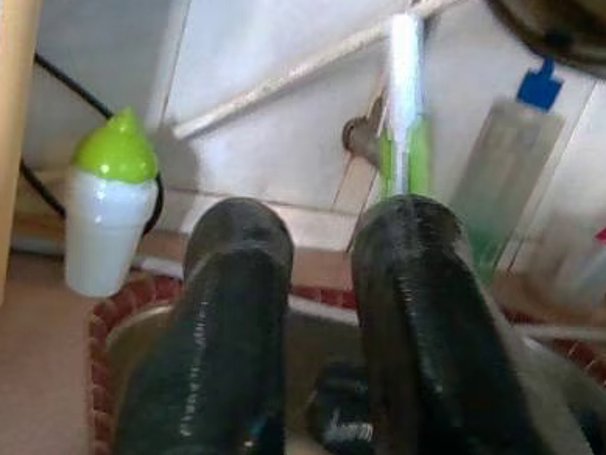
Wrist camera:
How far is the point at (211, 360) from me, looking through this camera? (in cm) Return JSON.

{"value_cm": 6.4}

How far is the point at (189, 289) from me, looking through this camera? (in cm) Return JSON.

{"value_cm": 7.7}

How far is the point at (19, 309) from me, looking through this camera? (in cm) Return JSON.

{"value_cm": 35.2}

